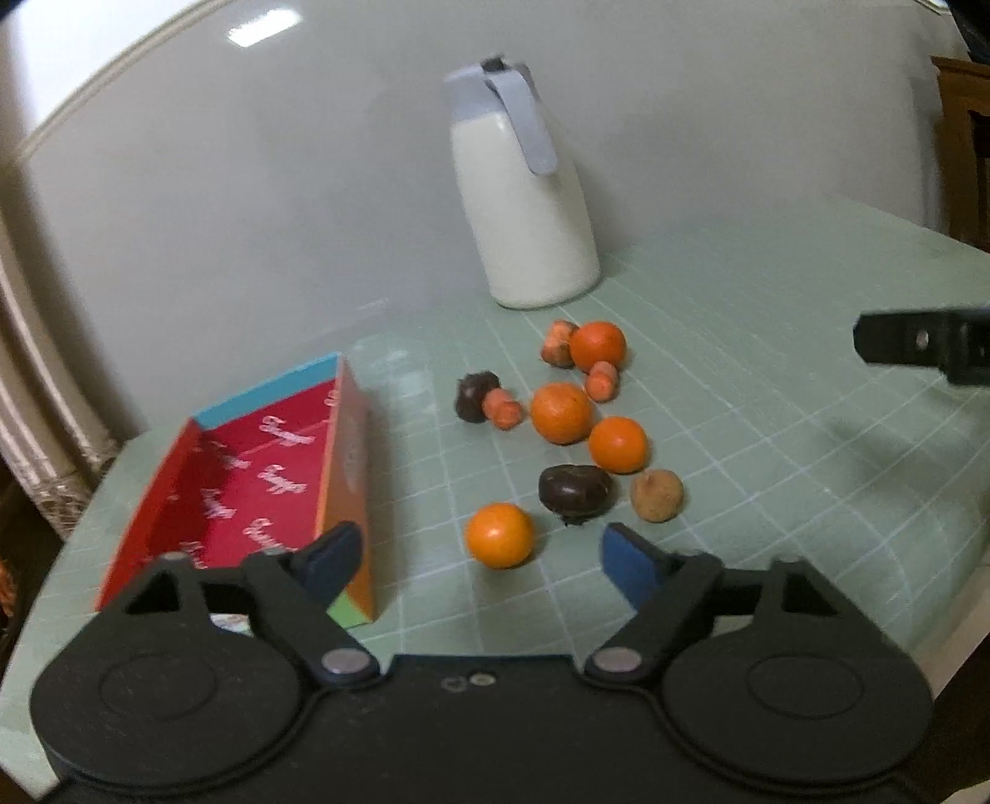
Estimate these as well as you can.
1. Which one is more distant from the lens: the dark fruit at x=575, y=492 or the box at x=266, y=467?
the box
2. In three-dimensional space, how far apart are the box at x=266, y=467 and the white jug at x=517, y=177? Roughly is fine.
roughly 35 cm
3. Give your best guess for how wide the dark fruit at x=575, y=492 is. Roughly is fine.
roughly 4 cm
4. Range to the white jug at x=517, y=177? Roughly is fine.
roughly 39 cm
